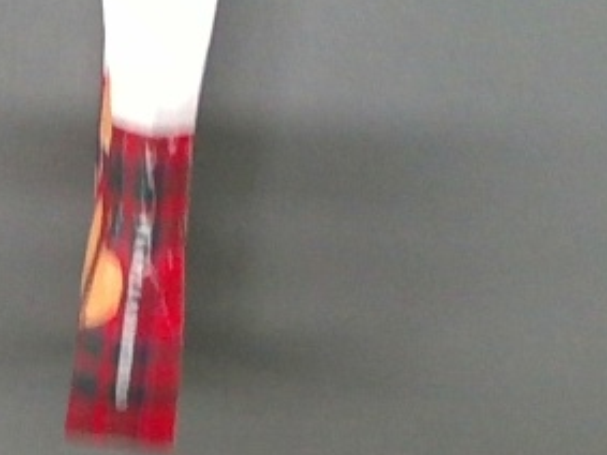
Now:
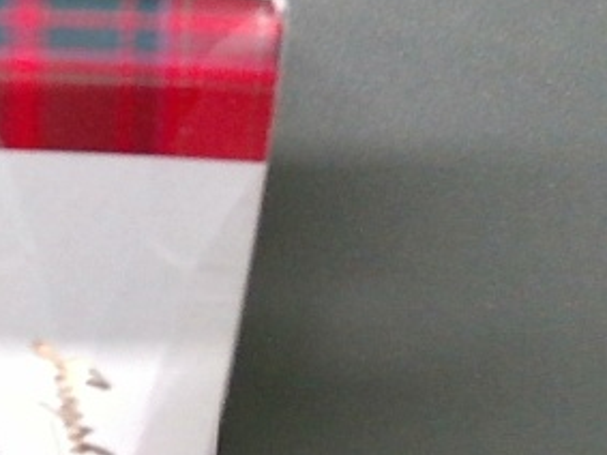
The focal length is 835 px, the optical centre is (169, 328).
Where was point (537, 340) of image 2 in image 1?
[391, 52]
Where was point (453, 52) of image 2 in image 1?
out of view
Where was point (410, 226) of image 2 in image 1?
out of view
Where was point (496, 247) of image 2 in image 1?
out of view
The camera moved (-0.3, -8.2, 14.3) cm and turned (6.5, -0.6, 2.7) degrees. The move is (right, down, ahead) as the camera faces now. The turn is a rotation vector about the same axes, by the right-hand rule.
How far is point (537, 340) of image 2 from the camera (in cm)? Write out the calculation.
In image 1: (391, 52)
Lens distortion: small
Corrected for the turn = (391, 52) rotated by (-6.5, 0.6, -2.7) degrees = (383, 143)
Shift in y = 143 - 340 = -197 px
Pixels from centre = 143 - 328 = -185 px
Depth = (focal length * move down - pixels from centre * move ahead) / shift = (835 * (-8.2) - (-185) * 14.3) / (-197) = (-6847 - (-2645.5)) / (-197) = -4201.5 / (-197) = 21.3 cm
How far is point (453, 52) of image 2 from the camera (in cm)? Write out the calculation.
In image 1: out of view, so can't triangulate
Depth by eye: about 19.2 cm
